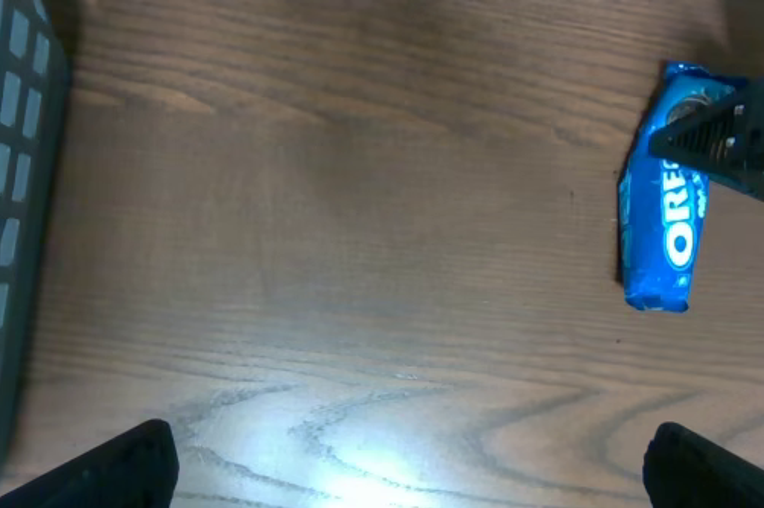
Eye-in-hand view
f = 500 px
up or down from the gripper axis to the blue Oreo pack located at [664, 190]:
down
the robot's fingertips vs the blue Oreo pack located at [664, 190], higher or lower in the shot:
lower
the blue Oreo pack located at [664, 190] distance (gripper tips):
0.323 metres
